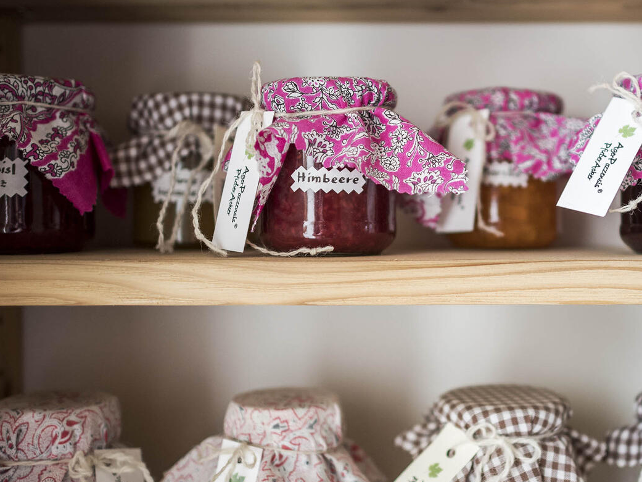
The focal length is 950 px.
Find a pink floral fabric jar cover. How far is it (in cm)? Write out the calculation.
Location: (341, 164)
Edge pixels: (259, 181), (441, 147)
Apparent size = sqrt((441 - 259)^2 + (181 - 147)^2) = 185 px
Real size ≈ 10.2 cm
Depth = focal length * real size / apparent size = 950 * 10.2 / 185 = 52.4 cm
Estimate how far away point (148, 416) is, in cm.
66.9
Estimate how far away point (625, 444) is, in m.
0.59
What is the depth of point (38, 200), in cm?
54.2
